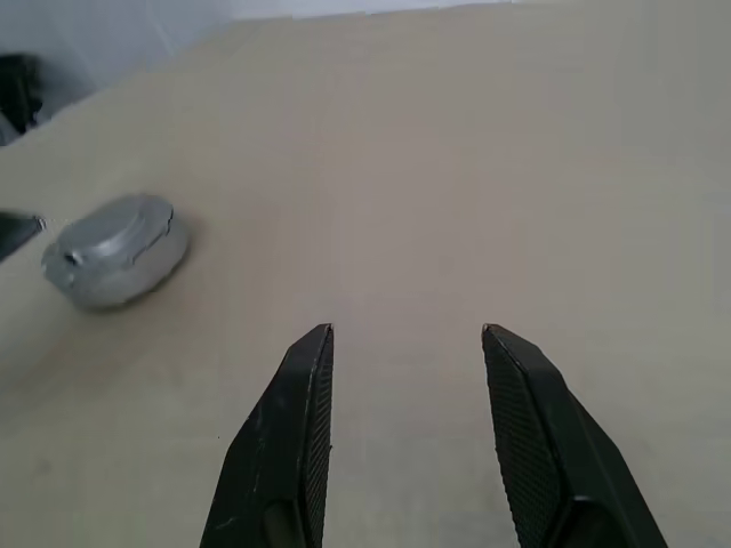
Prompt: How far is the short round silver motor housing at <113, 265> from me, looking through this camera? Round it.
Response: The z-distance from the camera to the short round silver motor housing at <113, 265> is 27 cm.

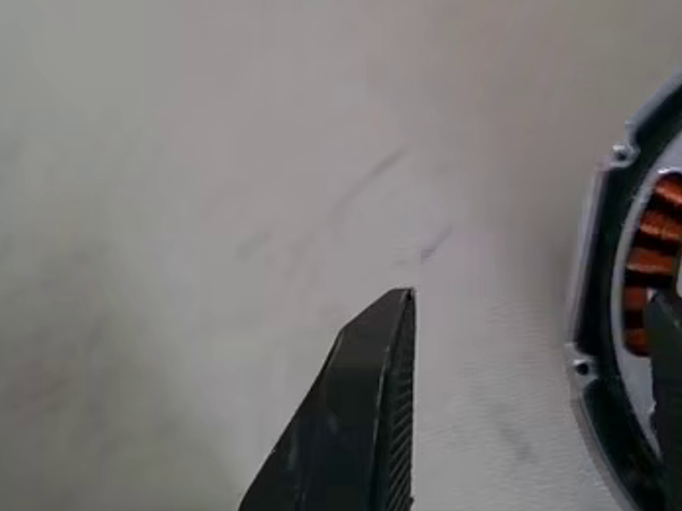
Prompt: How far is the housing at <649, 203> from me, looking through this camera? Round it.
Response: The z-distance from the camera to the housing at <649, 203> is 10 cm.

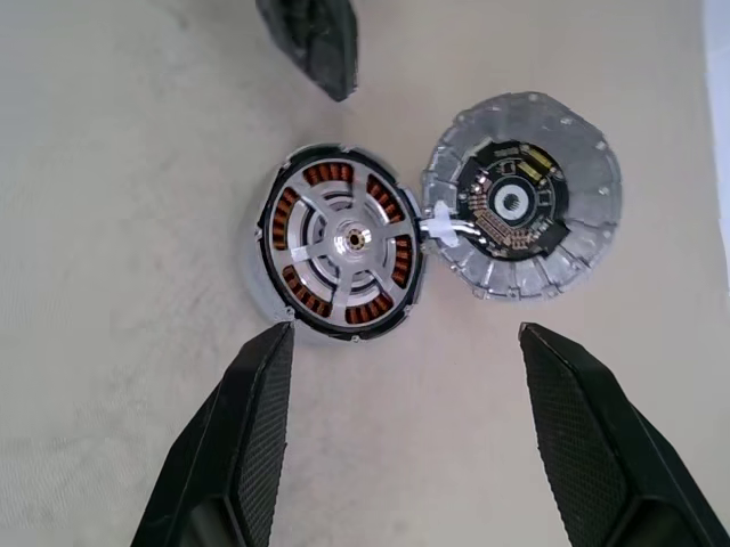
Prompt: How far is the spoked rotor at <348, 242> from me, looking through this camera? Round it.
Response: The z-distance from the camera to the spoked rotor at <348, 242> is 20 cm.

